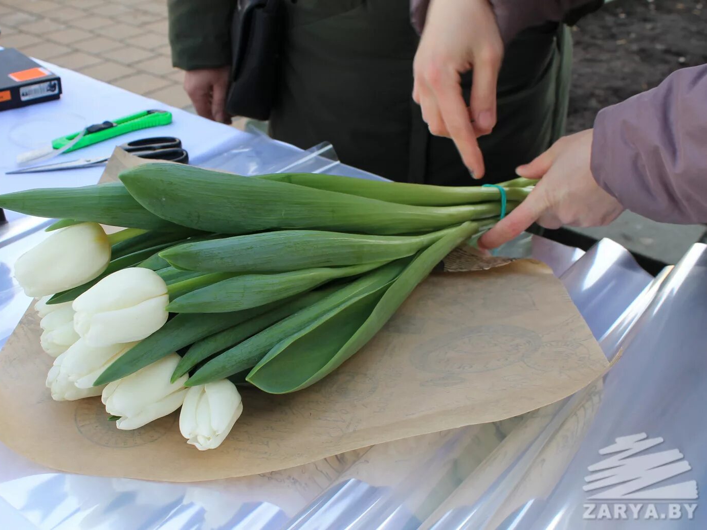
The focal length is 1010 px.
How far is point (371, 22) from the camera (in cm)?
116.2
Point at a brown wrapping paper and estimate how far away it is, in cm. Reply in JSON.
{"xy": [338, 413], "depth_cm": 80.2}
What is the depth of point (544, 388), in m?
0.798
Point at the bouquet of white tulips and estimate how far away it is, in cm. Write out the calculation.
Position in the image: (227, 283)
Edges: (44, 319), (526, 196)
Apparent size = sqrt((526 - 44)^2 + (319 - 196)^2) = 497 px
True size: about 38.9 cm
Distance from the camera = focal length * true size / apparent size = 1010 * 38.9 / 497 = 79.1 cm
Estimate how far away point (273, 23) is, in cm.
121.2
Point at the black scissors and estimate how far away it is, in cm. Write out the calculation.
Position in the image: (131, 147)
Edges: (5, 173), (180, 145)
Apparent size = sqrt((180 - 5)^2 + (173 - 145)^2) = 177 px
True size: about 19.4 cm
Distance from the camera = focal length * true size / apparent size = 1010 * 19.4 / 177 = 110.7 cm
